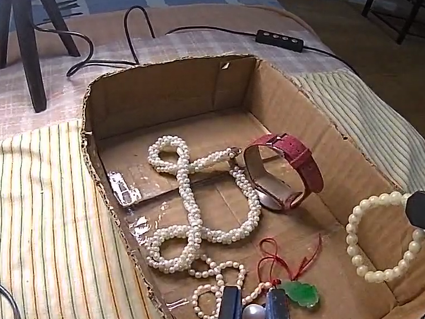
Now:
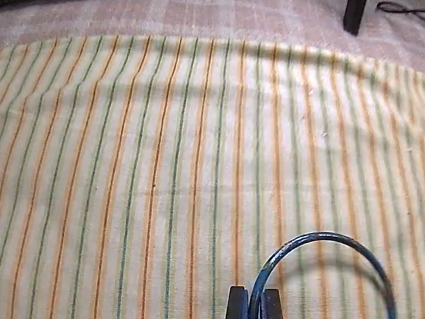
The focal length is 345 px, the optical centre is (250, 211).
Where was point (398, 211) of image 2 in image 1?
[19, 241]
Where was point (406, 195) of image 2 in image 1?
[29, 228]
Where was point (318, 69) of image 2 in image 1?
out of view
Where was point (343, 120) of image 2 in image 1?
out of view
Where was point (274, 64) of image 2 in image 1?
out of view
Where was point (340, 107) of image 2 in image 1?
out of view
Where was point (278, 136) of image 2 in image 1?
out of view
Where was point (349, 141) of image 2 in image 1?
out of view
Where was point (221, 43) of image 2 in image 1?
out of view
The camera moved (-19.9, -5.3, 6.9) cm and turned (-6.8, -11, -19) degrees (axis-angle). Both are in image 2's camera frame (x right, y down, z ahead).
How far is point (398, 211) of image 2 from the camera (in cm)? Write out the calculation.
Match in image 1: (19, 241)
Lens distortion: too large to triangulate
Depth by eye: about 16.9 cm
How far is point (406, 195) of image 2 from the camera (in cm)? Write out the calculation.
Match in image 1: (29, 228)
Lens distortion: too large to triangulate
Depth by eye: about 17.5 cm
